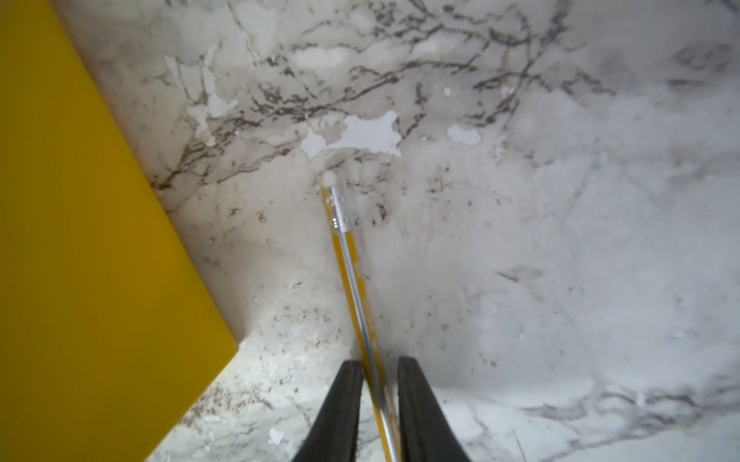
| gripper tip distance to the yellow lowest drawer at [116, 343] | 3 in |
